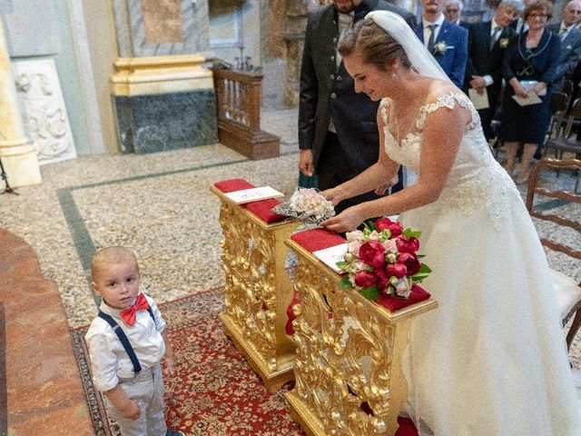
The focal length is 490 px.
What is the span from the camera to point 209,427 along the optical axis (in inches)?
82.8

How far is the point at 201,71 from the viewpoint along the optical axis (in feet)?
21.3

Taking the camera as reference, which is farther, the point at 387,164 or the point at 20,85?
the point at 20,85

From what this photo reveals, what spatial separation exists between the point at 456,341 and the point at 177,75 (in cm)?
546

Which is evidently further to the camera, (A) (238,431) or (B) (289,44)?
(B) (289,44)

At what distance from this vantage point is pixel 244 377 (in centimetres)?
240

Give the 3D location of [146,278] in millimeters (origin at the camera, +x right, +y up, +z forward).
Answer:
(-972, -408, 3332)

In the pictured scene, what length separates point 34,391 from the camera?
182 cm

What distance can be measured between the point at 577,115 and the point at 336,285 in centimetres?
446

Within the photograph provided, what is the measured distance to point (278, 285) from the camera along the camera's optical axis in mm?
2129

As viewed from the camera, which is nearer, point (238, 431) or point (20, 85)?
point (238, 431)

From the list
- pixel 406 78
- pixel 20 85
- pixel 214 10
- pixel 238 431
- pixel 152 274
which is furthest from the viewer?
pixel 214 10

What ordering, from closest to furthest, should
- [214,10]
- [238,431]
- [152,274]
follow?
[238,431] → [152,274] → [214,10]

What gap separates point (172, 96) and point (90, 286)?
12.3ft

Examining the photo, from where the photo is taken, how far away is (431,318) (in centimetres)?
179

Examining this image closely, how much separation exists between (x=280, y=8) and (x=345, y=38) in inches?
362

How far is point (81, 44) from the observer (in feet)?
20.1

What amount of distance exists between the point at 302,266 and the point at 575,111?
4398mm

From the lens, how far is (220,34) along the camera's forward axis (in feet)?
33.4

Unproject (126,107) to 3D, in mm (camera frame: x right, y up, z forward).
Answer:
(-2073, 1395, 6242)

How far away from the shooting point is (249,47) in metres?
10.5

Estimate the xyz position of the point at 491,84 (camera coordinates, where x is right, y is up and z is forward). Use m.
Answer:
(2.20, 1.46, 5.41)

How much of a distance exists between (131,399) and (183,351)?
2.72 ft
